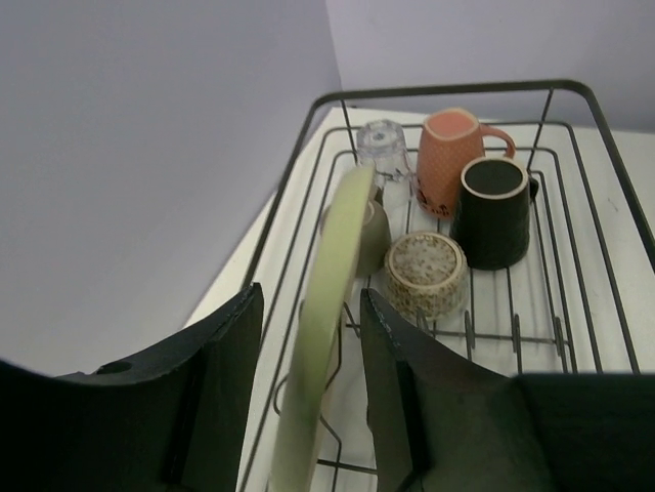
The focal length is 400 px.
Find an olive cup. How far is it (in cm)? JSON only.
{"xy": [376, 238], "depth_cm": 34.7}
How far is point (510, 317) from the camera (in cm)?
34.3
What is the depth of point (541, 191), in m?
0.423
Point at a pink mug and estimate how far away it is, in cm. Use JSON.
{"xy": [450, 154], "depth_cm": 34.6}
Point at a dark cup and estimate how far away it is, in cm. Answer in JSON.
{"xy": [494, 205], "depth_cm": 30.5}
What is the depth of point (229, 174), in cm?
42.2
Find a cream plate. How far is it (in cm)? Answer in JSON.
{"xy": [328, 297], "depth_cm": 15.1}
